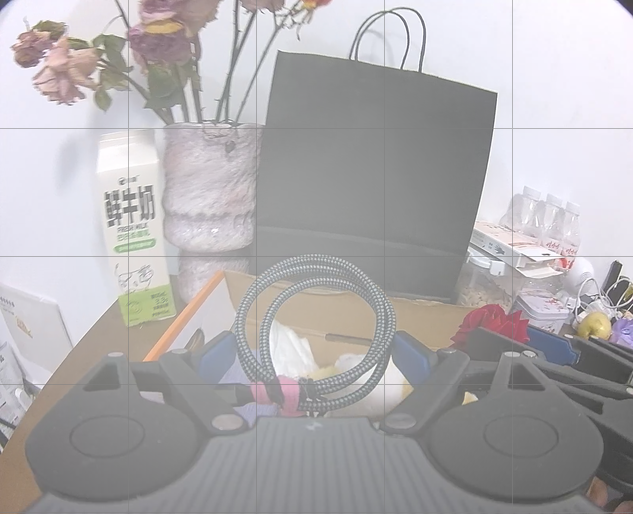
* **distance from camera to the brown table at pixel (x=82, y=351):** 0.255 m
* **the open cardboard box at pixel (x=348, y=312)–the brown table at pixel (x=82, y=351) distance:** 0.324 m
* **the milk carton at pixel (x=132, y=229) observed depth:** 0.274 m
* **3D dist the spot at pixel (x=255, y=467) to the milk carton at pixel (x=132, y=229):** 0.306 m
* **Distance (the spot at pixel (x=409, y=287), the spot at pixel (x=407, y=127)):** 0.184 m
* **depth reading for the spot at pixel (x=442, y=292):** 0.338 m
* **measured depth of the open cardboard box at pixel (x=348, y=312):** 0.335 m
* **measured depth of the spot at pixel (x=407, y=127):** 0.271 m
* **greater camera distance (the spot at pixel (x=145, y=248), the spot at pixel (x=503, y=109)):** The spot at pixel (x=503, y=109)
